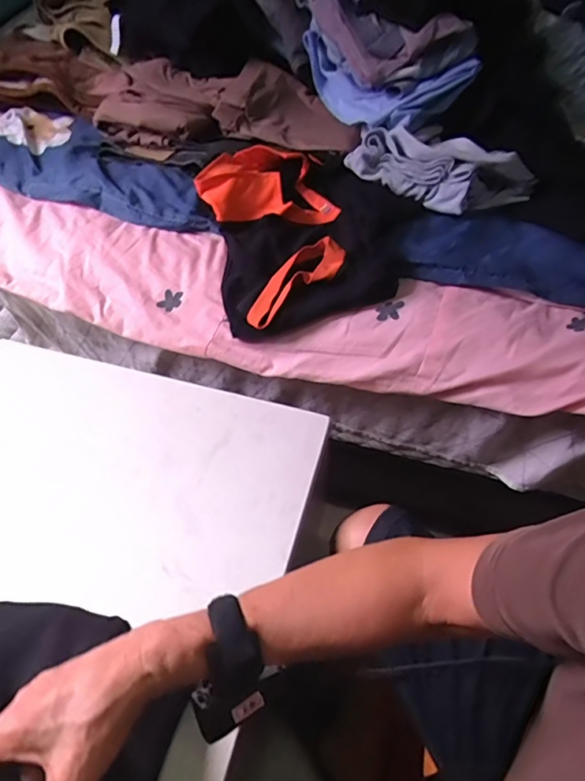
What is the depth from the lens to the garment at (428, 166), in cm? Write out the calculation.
Edges: (346, 154), (532, 191)
Physical span across the view ~ 26.1 cm
Span in pixels = sqrt((532 - 346)**2 + (191 - 154)**2) = 190 px
Focal length ~ 510 px
Distance = focal length * physical span / span in pixels = 510 * 26.1 / 190 = 70.1 cm
